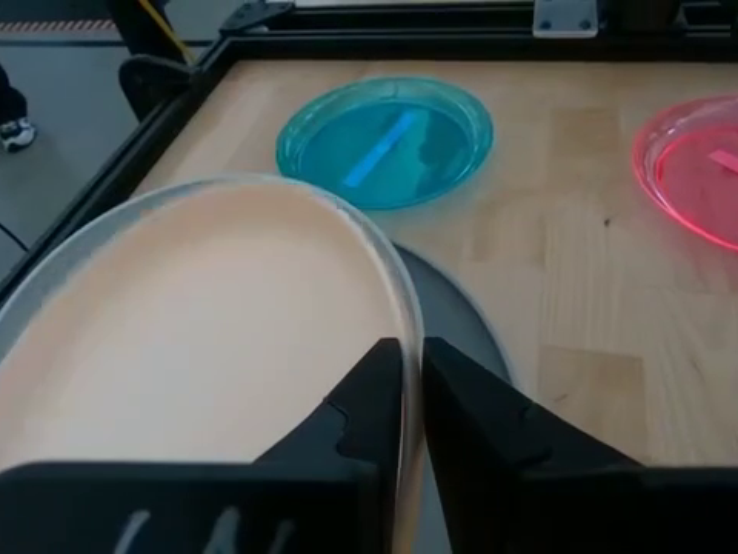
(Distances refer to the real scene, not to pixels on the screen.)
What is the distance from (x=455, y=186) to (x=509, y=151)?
57 mm

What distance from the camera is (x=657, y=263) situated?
276 mm

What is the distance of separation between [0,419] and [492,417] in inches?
7.00

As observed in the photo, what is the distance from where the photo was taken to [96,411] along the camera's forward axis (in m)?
0.170

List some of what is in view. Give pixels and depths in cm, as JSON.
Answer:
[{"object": "teal plate", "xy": [385, 139], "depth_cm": 37.4}]

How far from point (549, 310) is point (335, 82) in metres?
0.285

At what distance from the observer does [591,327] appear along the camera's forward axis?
10.05 inches

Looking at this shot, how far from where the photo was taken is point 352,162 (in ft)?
1.186

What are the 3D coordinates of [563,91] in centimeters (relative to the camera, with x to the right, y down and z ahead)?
(15.3, -14.5, 39.2)

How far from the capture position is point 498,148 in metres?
0.355

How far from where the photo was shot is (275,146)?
1.275 ft

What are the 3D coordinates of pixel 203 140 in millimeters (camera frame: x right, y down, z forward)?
(-135, -111, 407)

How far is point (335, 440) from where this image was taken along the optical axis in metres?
0.063

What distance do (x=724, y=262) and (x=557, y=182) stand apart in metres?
0.105

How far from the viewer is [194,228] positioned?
18.5cm

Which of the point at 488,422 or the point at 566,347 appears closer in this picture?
the point at 488,422

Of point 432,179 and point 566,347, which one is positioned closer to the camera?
point 566,347

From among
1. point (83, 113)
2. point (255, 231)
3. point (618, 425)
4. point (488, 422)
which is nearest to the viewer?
point (488, 422)
